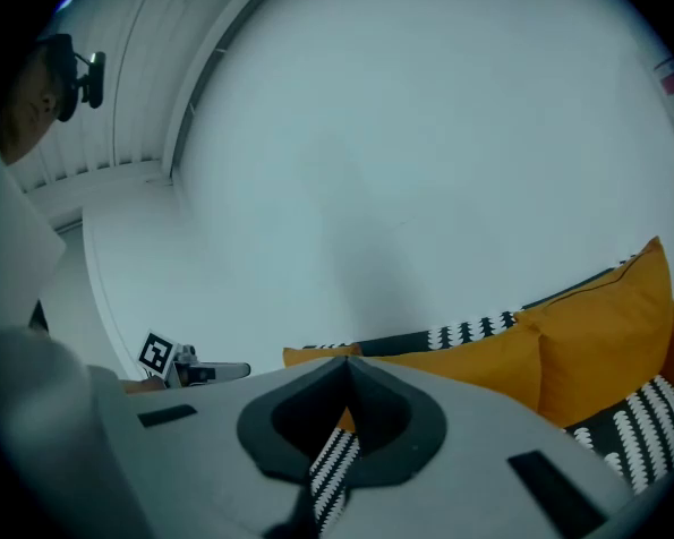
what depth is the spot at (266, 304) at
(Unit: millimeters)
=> 1031 mm.
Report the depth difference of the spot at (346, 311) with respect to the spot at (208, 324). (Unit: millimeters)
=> -569 mm.
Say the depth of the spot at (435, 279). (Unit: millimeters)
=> 470 mm.
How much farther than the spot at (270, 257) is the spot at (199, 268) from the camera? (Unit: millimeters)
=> 511 mm.
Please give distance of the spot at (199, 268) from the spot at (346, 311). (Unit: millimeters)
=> 1489 mm.
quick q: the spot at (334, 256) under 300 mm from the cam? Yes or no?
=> No.
